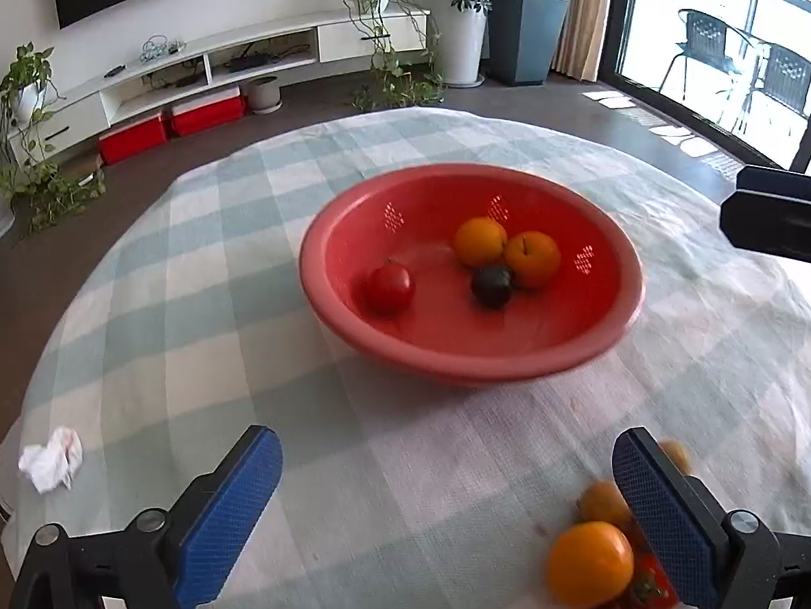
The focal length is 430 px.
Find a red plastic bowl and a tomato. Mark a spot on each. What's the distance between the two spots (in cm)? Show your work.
Red plastic bowl: pixel (407, 215), depth ≈ 30.7 cm
Tomato: pixel (392, 286), depth ≈ 26.5 cm
Gap across the image ≈ 5.6 cm
Depth gap = 30.7 - 26.5 = 4.2 cm
Distance = √(gap across the image² + depth gap²) = √(5.6² + 4.2²) = 7.0 cm
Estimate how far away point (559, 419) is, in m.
0.232
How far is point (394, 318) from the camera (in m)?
0.274
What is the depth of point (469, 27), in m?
1.743
